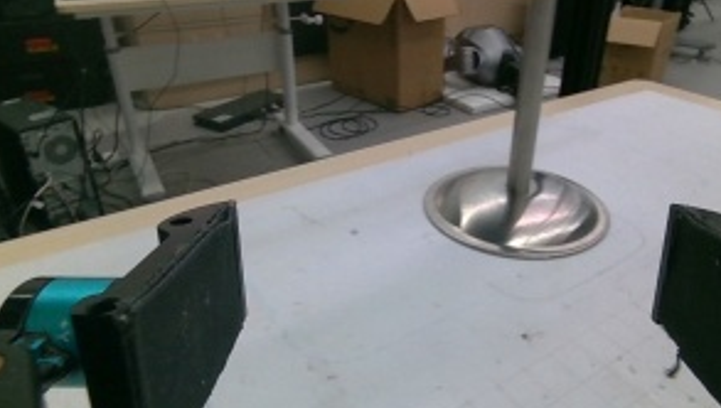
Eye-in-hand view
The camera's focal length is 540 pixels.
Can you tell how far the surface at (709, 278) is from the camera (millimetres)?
80 mm.
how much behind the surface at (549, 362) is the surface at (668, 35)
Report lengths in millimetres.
2308 mm.
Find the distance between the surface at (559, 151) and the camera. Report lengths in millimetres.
535 mm.
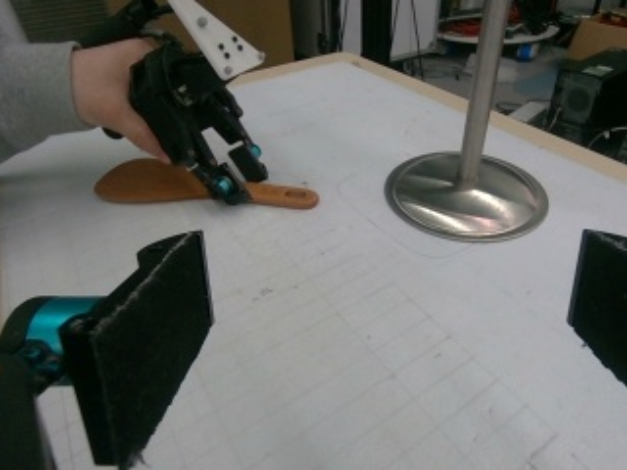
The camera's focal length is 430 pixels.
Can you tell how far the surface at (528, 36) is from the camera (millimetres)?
2713 mm.
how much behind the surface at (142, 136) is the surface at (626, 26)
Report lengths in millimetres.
1922 mm.
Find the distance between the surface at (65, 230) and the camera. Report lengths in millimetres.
395 mm.
